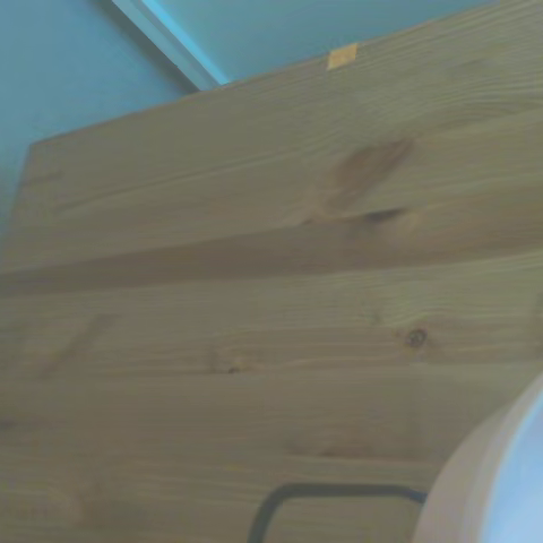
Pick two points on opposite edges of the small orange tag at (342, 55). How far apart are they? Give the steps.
Physical span ≈ 2.1 cm
Opposite edges: (327, 61), (356, 51)
Span in the image = √((356 - 327)² + (61 - 51)²) = 31 px
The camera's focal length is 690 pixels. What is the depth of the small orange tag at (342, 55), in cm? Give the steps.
Distance from the camera = focal length × physical span / span in the image = 690 × 2.1 / 31 = 46.7 cm
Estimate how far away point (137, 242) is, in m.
0.50
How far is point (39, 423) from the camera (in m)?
0.48
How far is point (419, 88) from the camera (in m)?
0.42
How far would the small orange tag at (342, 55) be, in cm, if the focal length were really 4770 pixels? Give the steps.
Distance from the camera = focal length × physical span / span in the image = 4770 × 2.1 / 31 = 323.1 cm
